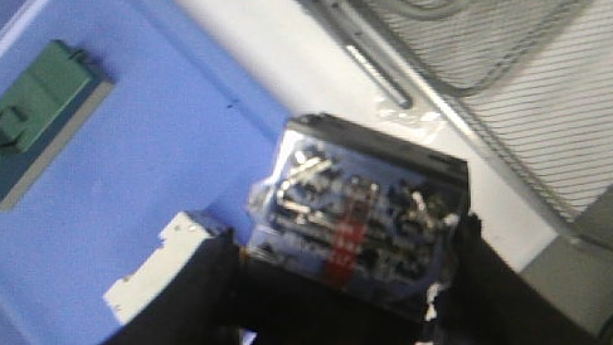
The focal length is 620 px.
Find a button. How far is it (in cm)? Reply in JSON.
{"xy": [358, 220], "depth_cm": 10.5}
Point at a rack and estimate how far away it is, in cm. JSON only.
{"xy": [540, 13], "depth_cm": 38.8}
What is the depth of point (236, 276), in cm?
10.7
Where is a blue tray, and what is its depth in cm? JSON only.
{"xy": [151, 113], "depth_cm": 43.2}
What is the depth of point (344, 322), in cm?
10.4
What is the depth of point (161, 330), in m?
0.082
